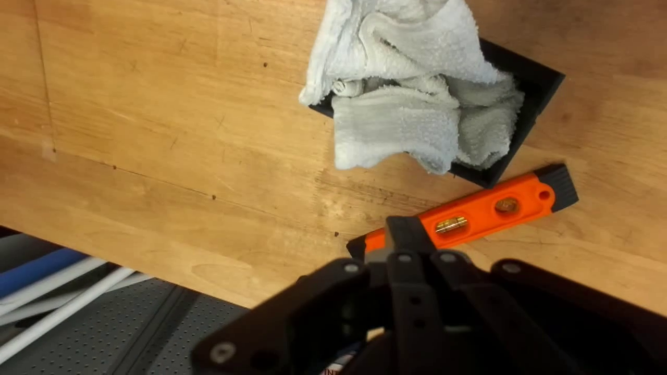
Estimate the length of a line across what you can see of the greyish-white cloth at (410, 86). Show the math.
Physical size ≈ 12.8 cm
Edges: (305, 86), (514, 86)
Size in pixels = 514 - 305 = 209 px
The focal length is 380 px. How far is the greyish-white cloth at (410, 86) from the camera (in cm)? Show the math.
Distance = focal length · physical size / size in pixels = 380 · 12.8 / 209 = 23.3 cm
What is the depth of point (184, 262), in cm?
50.8
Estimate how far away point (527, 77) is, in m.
0.221
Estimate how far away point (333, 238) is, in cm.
44.2
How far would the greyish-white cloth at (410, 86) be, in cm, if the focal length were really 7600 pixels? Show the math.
Distance = focal length · physical size / size in pixels = 7600 · 12.8 / 209 = 465.5 cm
